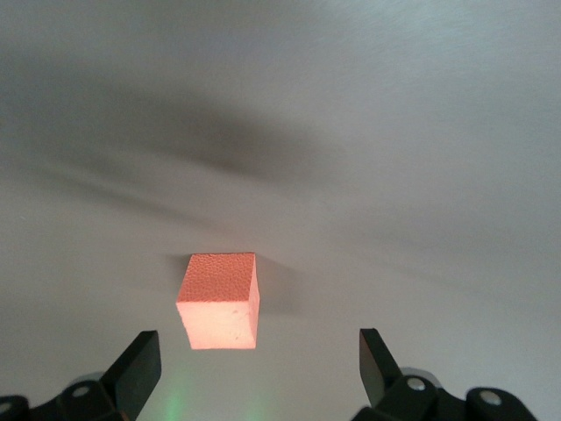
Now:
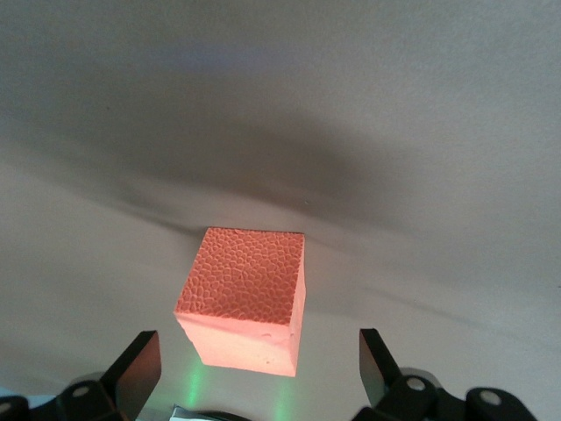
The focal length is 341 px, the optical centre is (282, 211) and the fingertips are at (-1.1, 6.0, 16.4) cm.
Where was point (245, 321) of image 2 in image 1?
[221, 303]
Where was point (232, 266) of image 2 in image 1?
[210, 274]
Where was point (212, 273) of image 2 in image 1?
[198, 279]
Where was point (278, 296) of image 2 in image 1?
[240, 287]
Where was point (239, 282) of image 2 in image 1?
[216, 283]
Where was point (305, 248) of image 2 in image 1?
[256, 261]
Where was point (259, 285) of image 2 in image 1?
[228, 283]
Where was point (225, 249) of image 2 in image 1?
[205, 266]
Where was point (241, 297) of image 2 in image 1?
[217, 290]
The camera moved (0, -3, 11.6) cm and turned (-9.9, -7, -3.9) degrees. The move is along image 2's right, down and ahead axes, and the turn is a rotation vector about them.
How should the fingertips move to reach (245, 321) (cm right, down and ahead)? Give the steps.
Same point in image 1: (221, 303)
Lens distortion: small
With the camera's turn undone = (221, 303) rotated by (9.9, 7, 3.9) degrees = (261, 238)
Parallax in y = 238 - 321 = -83 px
Pixels from centre = 238 - 211 = 27 px
Depth = (focal length * move down - pixels from centre * move ahead) / parallax = (341 * (-3) - 27 * 11.6) / (-83) = (-1023 - 313.2) / (-83) = -1336.2 / (-83) = 16.1 cm
Right of the camera = (x - centre x) * depth / focal length = (245 - 282) * 16.1 / 341 = -1.7 cm
Down from the camera = (y - centre y) * depth / focal length = (321 - 211) * 16.1 / 341 = 5.2 cm
From the fingertips = (right, down, depth) - fingertips = (-1.7, 5.2, 16.1) - (-1.1, 6.0, 16.4) = (-0.6, -0.8, -0.3) cm
Is that point where the fingertips would close? yes
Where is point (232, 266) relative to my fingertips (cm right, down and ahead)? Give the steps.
Same point in image 1: (210, 274)
Lens distortion: small
With the camera's turn undone = (210, 274) rotated by (9.9, 7, 3.9) degrees = (251, 210)
Parallax in y = 210 - 266 = -56 px
Pixels from centre = 210 - 211 = -1 px
Depth = (focal length * move down - pixels from centre * move ahead) / parallax = (341 * (-3) - (-1) * 11.6) / (-56) = (-1023 - (-11.6)) / (-56) = -1011.4 / (-56) = 18.1 cm
Right of the camera = (x - centre x) * depth / focal length = (232 - 282) * 18.1 / 341 = -2.7 cm
Down from the camera = (y - centre y) * depth / focal length = (266 - 211) * 18.1 / 341 = 2.9 cm
From the fingertips = (right, down, depth) - fingertips = (-2.7, 2.9, 18.1) - (-1.1, 6.0, 16.4) = (-1.6, -3.1, 1.7) cm
Is that point where the fingertips would close? no
